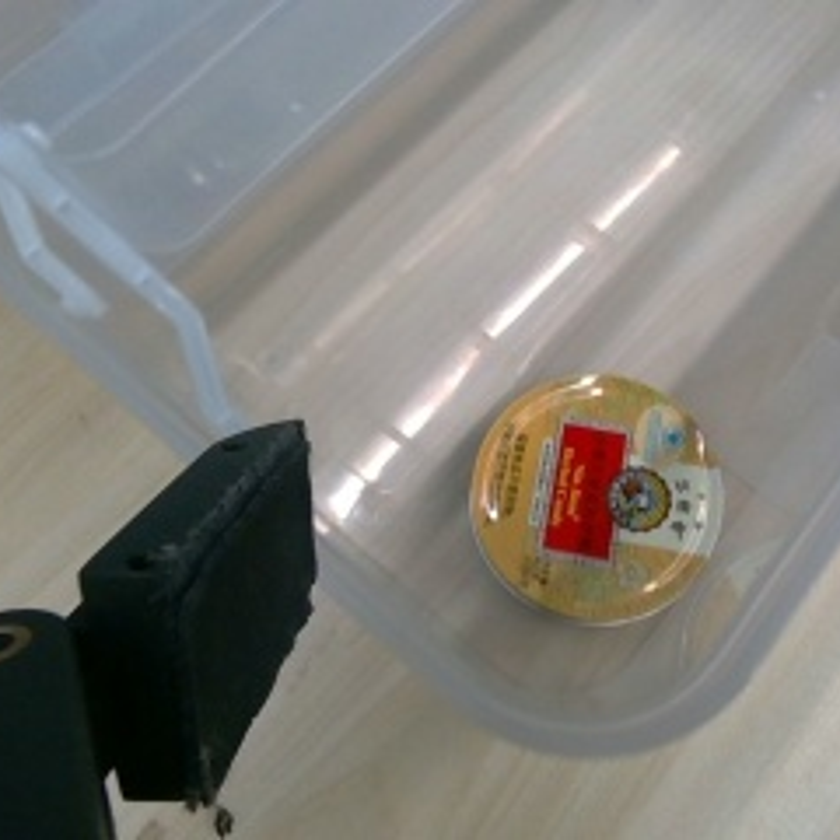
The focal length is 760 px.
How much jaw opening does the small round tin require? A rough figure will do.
The small round tin: about 3 inches.
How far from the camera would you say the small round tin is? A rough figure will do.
About 8 inches from the camera.
